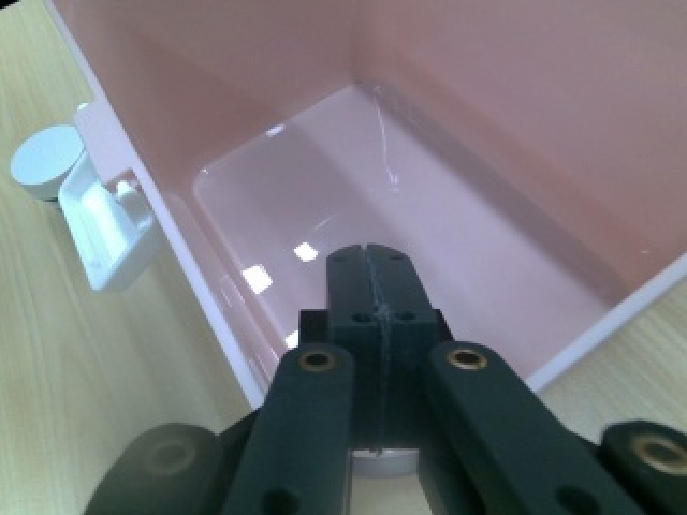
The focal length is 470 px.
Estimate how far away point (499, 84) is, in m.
0.23
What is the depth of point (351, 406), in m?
0.06
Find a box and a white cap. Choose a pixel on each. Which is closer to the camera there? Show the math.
Box: pixel (535, 97), depth ≈ 21.1 cm
White cap: pixel (46, 162), depth ≈ 23.3 cm
Compare the depths: 21.1 < 23.3
Closer to the camera: box
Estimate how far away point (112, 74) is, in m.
0.21
